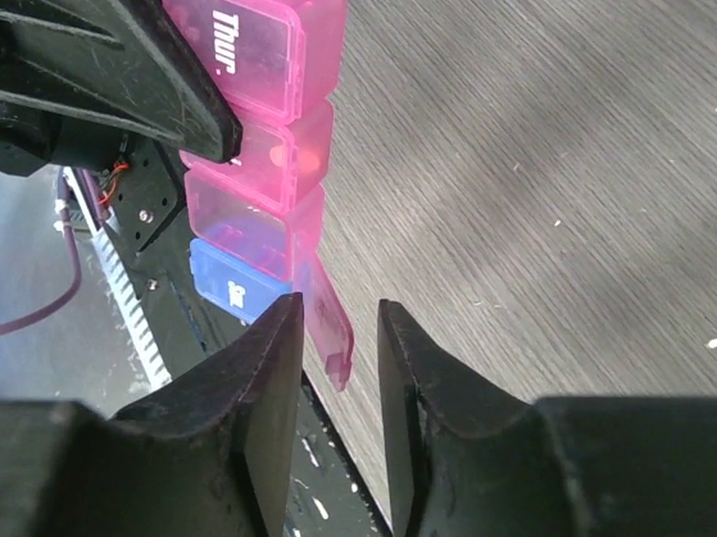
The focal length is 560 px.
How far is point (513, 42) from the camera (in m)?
0.277
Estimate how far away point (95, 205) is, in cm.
47.7
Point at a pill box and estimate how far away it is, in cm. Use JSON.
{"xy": [258, 18], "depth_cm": 11.6}
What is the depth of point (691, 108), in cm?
23.2
